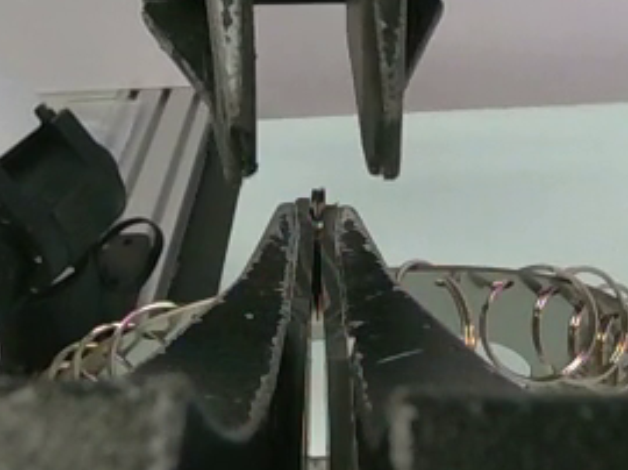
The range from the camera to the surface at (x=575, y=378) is 47.6cm.
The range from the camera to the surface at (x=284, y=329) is 9.5cm.
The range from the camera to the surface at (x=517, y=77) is 75.3cm.
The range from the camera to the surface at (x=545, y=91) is 75.9cm.
